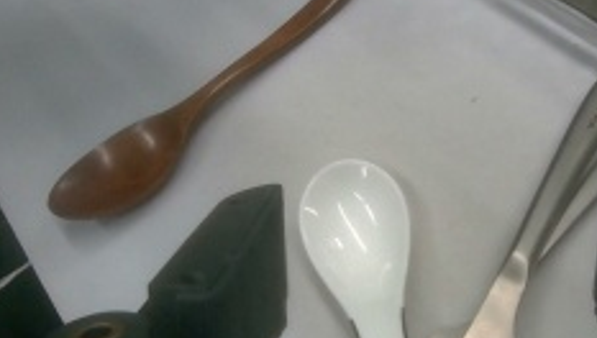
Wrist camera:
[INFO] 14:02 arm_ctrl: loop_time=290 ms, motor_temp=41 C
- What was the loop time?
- 290 ms
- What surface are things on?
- They are on a plain, pale white or grey surface.
- Range to the white ceramic spoon located at 367,262?
- about 206 mm
- Find out if the spot located at 516,300 is farther than 84 mm from the camera
- yes
- Who is nearer to the camera, the point at 590,83 or the point at 16,206?
- the point at 590,83
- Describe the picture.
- A brown wooden spoon, a white spoon and some metal utensils lie on a pale surface, with a dark gripper part at the lower left.
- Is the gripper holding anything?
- No, the gripper doesn't appear to be holding anything.
